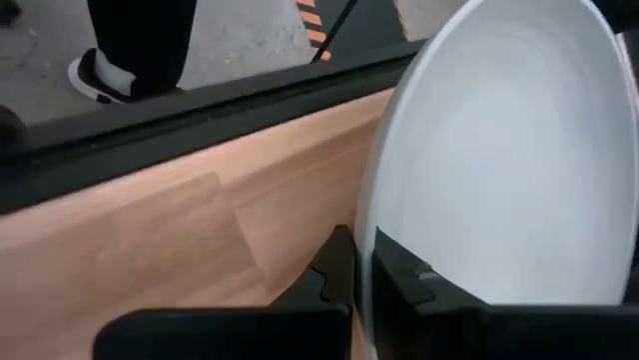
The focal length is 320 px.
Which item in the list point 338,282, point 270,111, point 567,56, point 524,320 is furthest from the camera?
point 567,56

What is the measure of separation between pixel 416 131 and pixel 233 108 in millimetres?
65

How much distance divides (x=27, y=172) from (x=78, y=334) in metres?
0.042

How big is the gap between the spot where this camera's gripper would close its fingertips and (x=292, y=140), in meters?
0.041

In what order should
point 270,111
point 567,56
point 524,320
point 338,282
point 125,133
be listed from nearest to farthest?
point 524,320 < point 338,282 < point 125,133 < point 270,111 < point 567,56

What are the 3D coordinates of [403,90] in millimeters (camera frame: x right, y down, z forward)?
(23, -26, 91)

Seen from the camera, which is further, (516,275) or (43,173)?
(516,275)

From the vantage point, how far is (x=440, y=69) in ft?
0.369

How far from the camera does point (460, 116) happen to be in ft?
0.419

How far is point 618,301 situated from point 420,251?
0.409ft

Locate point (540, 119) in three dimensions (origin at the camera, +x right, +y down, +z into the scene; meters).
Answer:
(0.103, -0.030, 0.150)

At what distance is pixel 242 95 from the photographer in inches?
4.39

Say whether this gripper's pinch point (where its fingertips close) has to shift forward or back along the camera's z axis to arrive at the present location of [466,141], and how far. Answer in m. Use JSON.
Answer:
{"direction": "forward", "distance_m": 0.023}

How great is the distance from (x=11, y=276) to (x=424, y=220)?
125 mm

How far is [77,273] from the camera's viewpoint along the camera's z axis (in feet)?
0.267

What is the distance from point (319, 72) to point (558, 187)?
0.439ft

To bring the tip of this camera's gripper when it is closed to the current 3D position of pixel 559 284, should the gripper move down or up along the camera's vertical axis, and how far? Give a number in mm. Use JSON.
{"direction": "down", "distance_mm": 33}

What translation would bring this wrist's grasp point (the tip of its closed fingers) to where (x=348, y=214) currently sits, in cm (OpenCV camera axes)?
(0.0, -0.6, 1.8)

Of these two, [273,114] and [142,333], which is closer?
[142,333]

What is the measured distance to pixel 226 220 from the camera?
0.102 m

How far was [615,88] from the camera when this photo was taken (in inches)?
6.04

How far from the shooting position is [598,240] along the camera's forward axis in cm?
16.8

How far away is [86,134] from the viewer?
0.086 meters

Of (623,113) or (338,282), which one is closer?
(338,282)

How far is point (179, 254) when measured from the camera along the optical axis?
9.4cm

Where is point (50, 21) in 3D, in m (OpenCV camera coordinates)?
(-0.534, -0.316, 0.628)

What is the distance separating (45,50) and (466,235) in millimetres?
816
